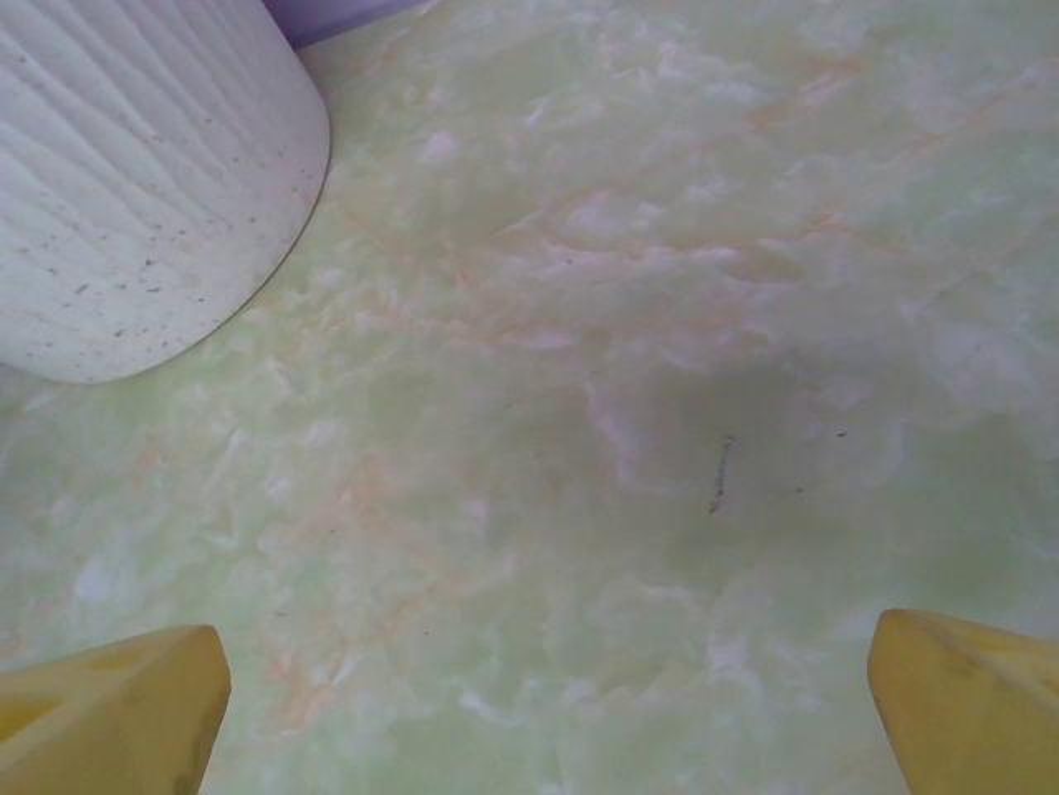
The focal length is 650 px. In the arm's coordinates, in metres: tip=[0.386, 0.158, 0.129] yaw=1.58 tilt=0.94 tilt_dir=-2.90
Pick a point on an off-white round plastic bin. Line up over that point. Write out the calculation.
Off-white round plastic bin: at (162, 131)
Spot straight below the gripper: (667, 686)
Error right in the picture ≈ -0.150 m
Error up in the picture ≈ 0.189 m
Picture right, in the arm's axes = (cos(yaw), sin(yaw)) = (cos(1.58), sin(1.58)) = (-0.009, 1.000)
Picture up, in the arm's axes = (-sin(yaw), cos(yaw)) = (-1.000, -0.009)
Move = error right × picture right + error up × picture up = -0.150 × (-0.009, 1.000) + 0.189 × (-1.000, -0.009) = (-0.188, -0.152) m
New position = tip + move = (0.386, 0.158) + (-0.188, -0.152) = (0.198, 0.006) m
Length of the move = √((-0.188)² + (-0.152)²) = 0.242 m
Lined up before moving (within 0.02 m)? 0.242 ≥ 0.02, so no
